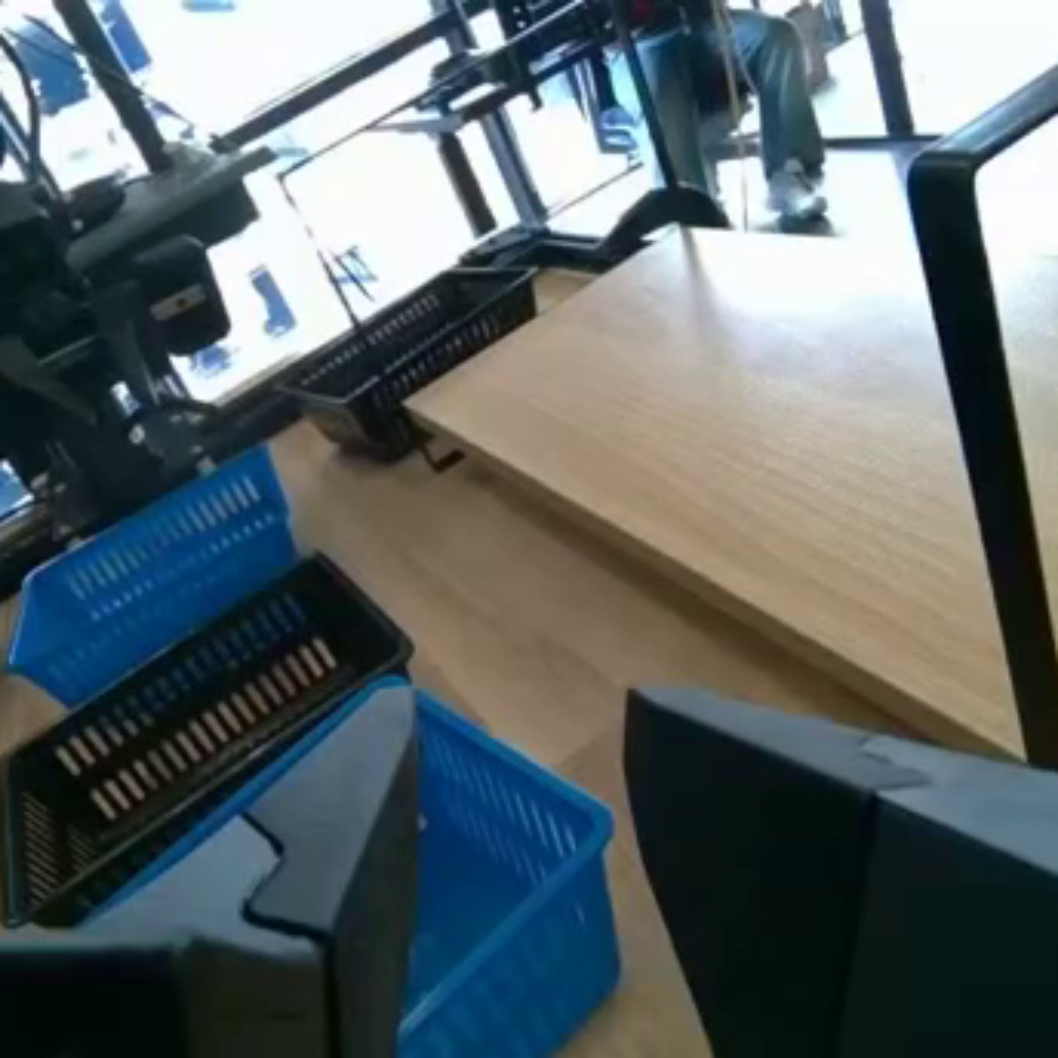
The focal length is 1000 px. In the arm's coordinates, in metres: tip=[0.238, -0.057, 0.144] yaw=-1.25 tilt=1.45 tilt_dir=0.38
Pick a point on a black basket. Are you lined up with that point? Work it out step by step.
Black basket: at (124, 773)
Going straight down, the gripper lands: below the picture
Gap right in the picture ~ -0.223 m
Gap up in the picture ~ 0.243 m
Picture right, in the arm's axes = (cos(yaw), sin(yaw)) = (cos(-1.25), sin(-1.25)) = (0.315, -0.949)
Picture up, in the arm's axes = (-sin(yaw), cos(yaw)) = (0.949, 0.315)
Move = gap right * picture right + gap up * picture up = -0.223 * (0.315, -0.949) + 0.243 * (0.949, 0.315) = (0.160, 0.288) m
New position = tip + move = (0.238, -0.057) + (0.160, 0.288) = (0.398, 0.231) m
Length of the move = sqrt(0.160**2 + 0.288**2) = 0.329 m
Lined up (within 0.02 m)? 0.329 >= 0.02, so no
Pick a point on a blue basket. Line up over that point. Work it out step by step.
Blue basket: at (139, 616)
Going straight down, the gripper lands: below the picture
Gap right in the picture ~ -0.215 m
Gap up in the picture ~ 0.315 m
Picture right, in the arm's axes = (cos(yaw), sin(yaw)) = (cos(-1.25), sin(-1.25)) = (0.315, -0.949)
Picture up, in the arm's axes = (-sin(yaw), cos(yaw)) = (0.949, 0.315)
Move = gap right * picture right + gap up * picture up = -0.215 * (0.315, -0.949) + 0.315 * (0.949, 0.315) = (0.231, 0.303) m
New position = tip + move = (0.238, -0.057) + (0.231, 0.303) = (0.469, 0.246) m
Length of the move = sqrt(0.231**2 + 0.303**2) = 0.381 m
Already lined up (within 0.02 m)? 0.381 >= 0.02, so no
